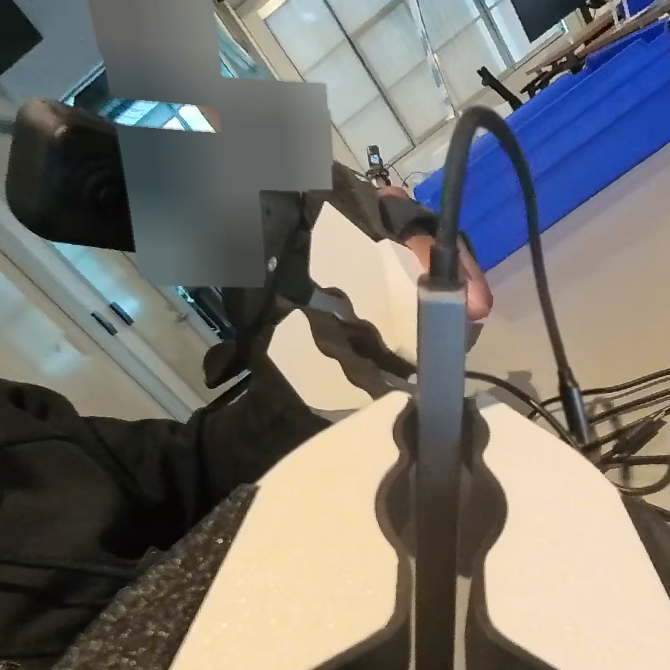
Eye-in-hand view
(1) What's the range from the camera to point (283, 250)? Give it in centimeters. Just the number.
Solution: 23.9
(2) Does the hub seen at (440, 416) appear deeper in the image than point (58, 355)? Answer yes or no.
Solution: no
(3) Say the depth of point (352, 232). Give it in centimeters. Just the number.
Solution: 20.4
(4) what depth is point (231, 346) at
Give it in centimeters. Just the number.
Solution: 80.3
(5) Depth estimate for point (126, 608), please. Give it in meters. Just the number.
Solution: 0.073
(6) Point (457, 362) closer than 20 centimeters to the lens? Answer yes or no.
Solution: yes
